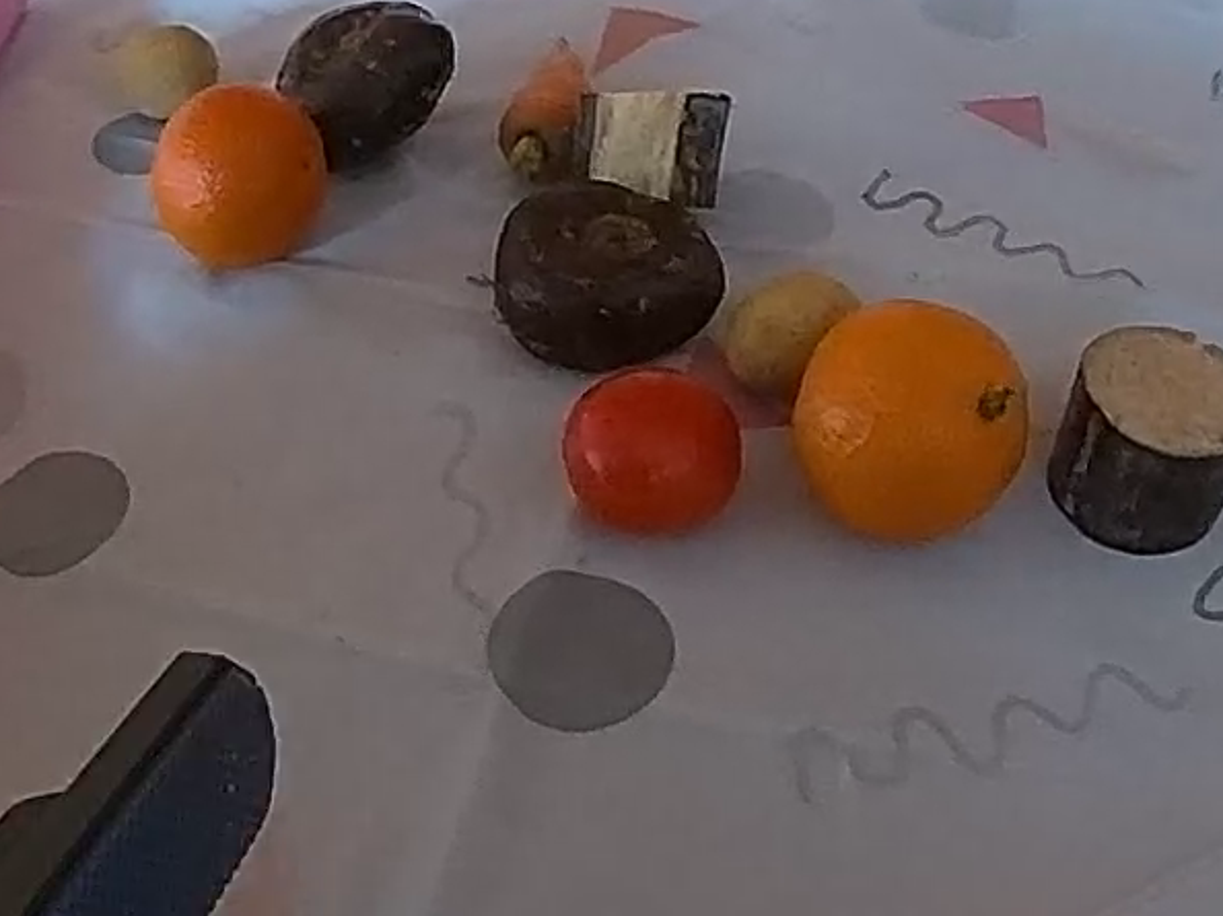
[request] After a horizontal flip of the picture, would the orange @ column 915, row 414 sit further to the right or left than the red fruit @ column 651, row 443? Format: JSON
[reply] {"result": "left"}
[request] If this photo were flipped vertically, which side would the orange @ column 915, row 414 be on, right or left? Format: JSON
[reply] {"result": "right"}
